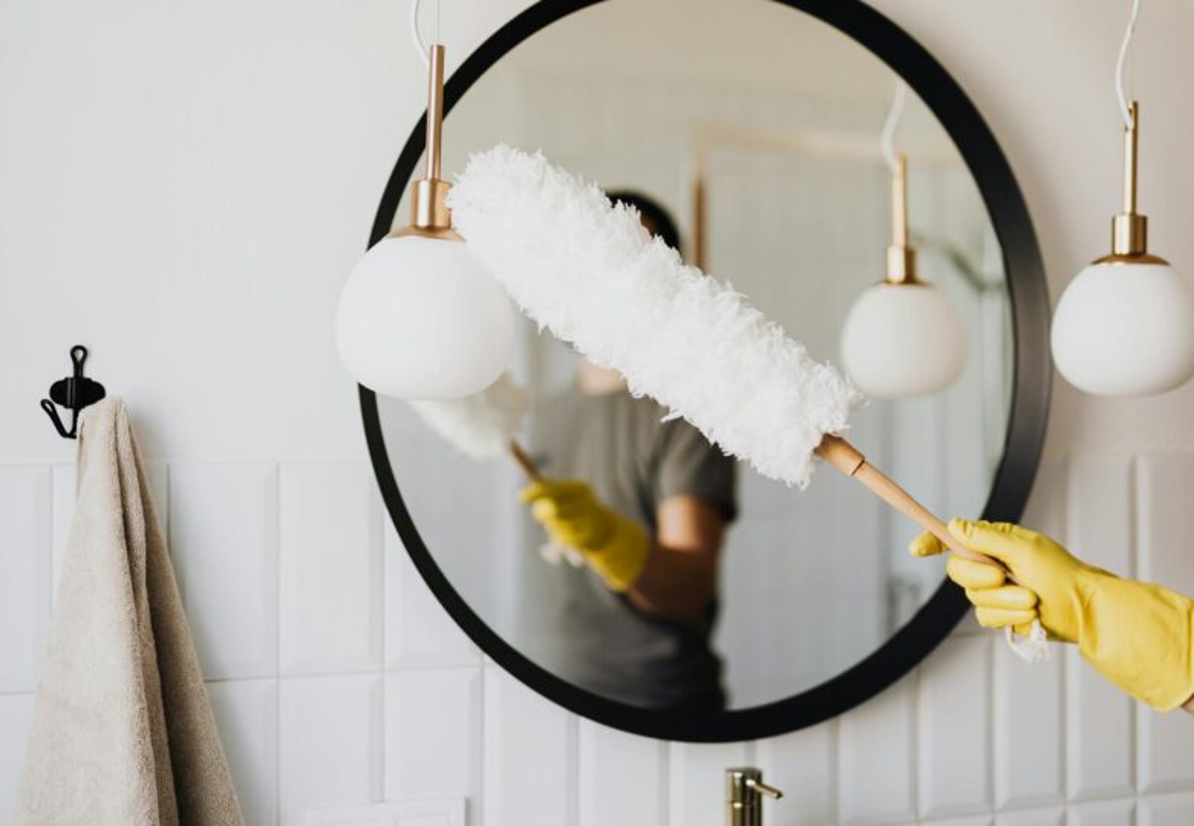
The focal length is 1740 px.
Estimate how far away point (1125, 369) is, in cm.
148.9
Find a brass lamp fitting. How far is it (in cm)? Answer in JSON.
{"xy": [430, 182], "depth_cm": 126.7}
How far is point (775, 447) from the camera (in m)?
1.255
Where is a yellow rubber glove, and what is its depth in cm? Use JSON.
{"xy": [1078, 608], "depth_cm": 139.4}
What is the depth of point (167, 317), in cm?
147.9
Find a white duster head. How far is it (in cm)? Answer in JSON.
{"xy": [648, 312], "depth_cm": 125.8}
